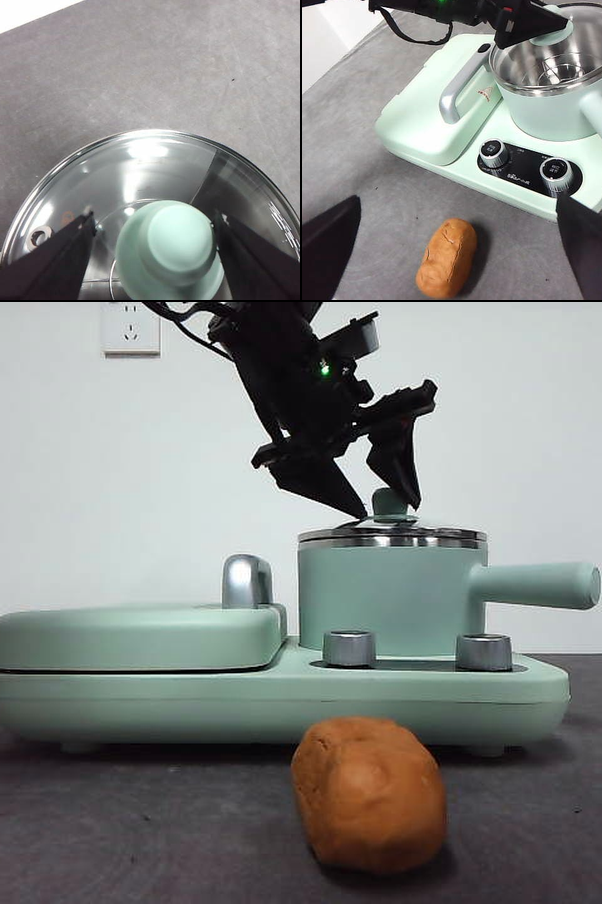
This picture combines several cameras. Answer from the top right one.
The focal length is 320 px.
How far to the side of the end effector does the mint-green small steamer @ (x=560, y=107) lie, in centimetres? Right 11.1 cm.
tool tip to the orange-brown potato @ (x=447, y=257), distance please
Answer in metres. 0.270 m.
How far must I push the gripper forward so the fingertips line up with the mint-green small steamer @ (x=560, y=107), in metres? 0.234 m.
